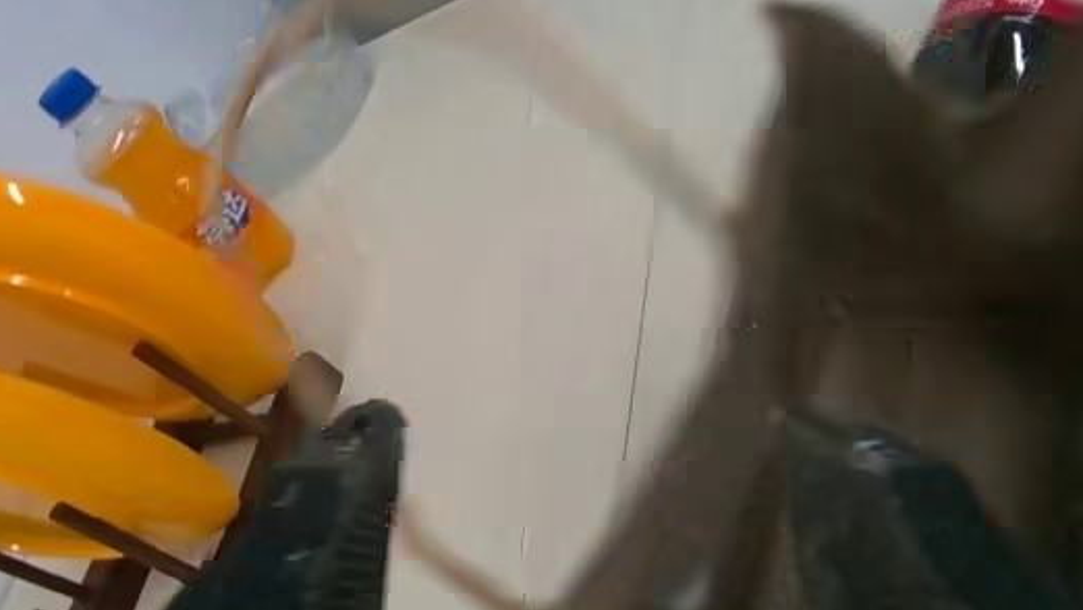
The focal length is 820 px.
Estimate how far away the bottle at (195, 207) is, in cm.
43.0
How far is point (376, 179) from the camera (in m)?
0.51
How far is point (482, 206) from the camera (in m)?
0.43
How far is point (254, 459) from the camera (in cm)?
38.2
